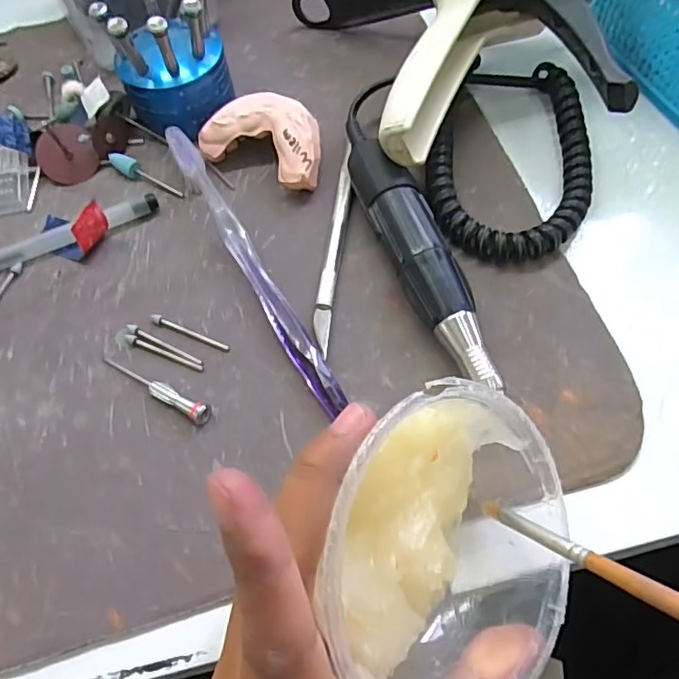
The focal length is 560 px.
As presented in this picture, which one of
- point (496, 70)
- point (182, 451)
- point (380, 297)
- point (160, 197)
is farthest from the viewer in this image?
point (496, 70)

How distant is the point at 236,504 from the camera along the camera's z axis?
0.121 meters

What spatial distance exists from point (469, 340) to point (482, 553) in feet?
0.274

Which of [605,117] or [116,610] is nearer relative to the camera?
[116,610]

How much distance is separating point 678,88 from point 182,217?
0.882 feet

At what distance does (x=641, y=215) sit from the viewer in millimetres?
281

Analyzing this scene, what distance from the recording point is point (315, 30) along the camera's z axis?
0.364 m

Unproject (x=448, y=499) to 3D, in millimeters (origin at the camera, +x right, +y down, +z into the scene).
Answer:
(38, 55, 195)

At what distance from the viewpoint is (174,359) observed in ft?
0.840

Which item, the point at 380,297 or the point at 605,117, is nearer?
the point at 380,297

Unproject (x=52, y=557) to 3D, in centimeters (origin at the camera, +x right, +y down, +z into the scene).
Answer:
(-11.1, 8.4, 21.9)

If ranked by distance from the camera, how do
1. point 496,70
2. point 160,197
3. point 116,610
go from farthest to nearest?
point 496,70 > point 160,197 > point 116,610

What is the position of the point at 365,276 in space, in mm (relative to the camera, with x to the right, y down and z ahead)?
(13, -31, 273)

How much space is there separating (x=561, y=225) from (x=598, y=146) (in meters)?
0.073

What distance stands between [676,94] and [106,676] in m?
0.375

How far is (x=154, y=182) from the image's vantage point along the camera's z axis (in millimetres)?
308

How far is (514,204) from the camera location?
11.23 inches

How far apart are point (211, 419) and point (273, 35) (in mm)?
260

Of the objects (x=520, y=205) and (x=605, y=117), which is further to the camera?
(x=605, y=117)

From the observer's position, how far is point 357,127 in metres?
0.299

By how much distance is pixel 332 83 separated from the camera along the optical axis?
339 millimetres

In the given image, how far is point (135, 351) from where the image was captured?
26.0 cm

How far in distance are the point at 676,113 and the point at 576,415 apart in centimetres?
18.6
